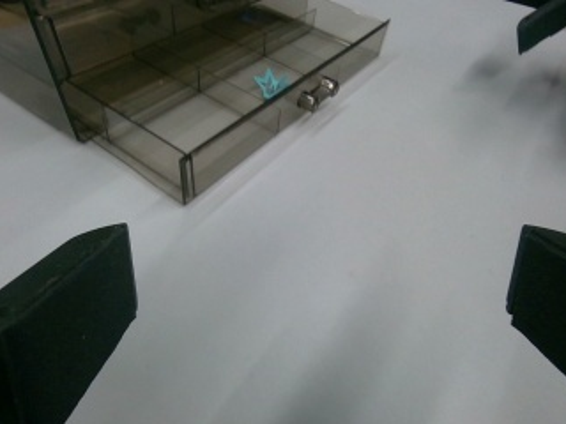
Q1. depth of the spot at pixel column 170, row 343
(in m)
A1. 0.152

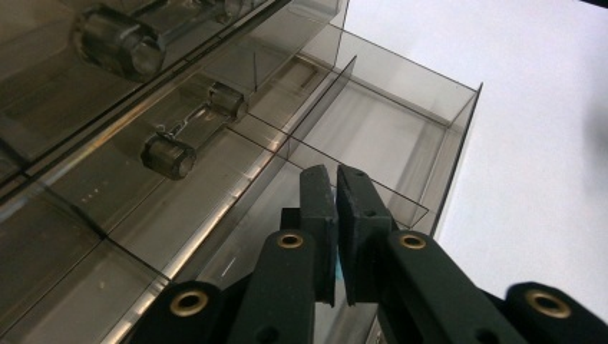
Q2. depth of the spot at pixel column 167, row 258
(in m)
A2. 0.118

